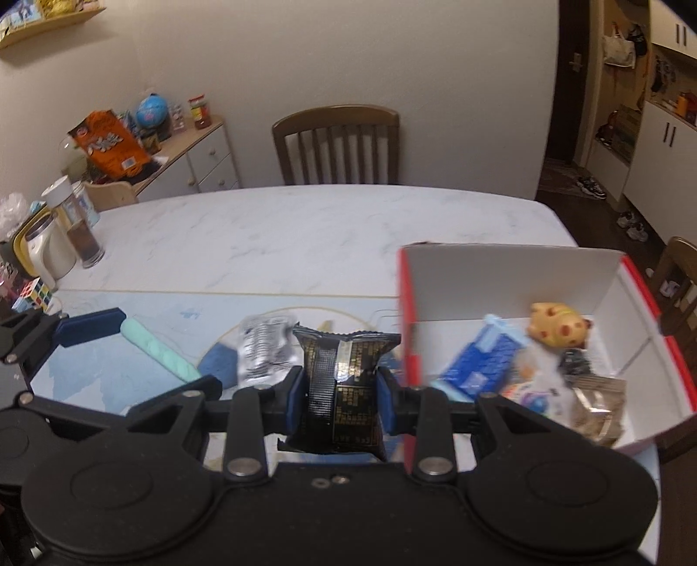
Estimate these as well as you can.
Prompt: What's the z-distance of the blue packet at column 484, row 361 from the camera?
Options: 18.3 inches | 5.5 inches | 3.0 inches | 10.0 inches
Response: 10.0 inches

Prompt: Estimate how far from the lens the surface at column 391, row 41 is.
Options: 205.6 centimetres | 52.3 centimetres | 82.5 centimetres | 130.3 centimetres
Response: 82.5 centimetres

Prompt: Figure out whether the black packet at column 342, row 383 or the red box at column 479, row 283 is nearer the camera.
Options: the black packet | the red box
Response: the black packet

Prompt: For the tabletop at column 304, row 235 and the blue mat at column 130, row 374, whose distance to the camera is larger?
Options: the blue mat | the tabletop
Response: the tabletop

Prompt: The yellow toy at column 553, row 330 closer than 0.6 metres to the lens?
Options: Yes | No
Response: Yes

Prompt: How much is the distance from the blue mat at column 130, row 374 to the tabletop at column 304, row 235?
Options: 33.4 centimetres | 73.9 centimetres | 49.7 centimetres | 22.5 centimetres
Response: 33.4 centimetres

